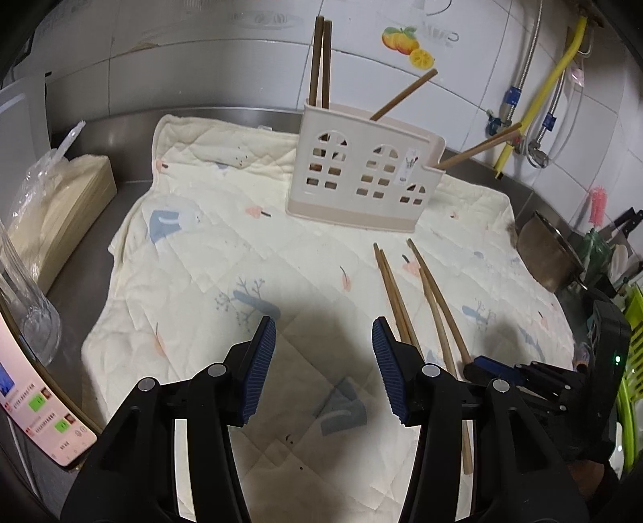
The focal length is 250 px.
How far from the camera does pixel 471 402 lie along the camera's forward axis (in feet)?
0.202

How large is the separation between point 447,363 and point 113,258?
0.349 meters

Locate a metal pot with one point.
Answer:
(551, 254)

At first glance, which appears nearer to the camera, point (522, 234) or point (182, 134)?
point (182, 134)

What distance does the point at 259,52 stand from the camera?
0.249 metres

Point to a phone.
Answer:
[36, 419]

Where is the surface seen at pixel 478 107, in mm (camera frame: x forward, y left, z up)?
(339, -296, 293)

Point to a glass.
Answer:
[28, 306]

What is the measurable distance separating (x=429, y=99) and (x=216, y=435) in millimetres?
477

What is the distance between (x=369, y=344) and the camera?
0.683 feet

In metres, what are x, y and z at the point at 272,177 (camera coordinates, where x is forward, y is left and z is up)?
(0.346, 0.076, 0.122)

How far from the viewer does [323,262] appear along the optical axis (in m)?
0.267

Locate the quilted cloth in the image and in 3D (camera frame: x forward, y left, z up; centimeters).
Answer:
(193, 258), at (22.7, 13.2, 0.2)

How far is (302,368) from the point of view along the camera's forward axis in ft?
0.592

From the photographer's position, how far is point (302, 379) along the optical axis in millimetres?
173

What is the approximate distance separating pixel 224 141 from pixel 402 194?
25.1cm

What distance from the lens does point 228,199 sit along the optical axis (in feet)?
0.984

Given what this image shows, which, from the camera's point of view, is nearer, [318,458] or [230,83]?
[318,458]

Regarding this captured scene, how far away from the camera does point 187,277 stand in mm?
210

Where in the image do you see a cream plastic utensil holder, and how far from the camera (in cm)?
(362, 177), 27.7 cm

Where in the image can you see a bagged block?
(52,213)

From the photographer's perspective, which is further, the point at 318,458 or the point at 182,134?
the point at 182,134

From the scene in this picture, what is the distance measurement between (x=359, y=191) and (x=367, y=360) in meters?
0.193
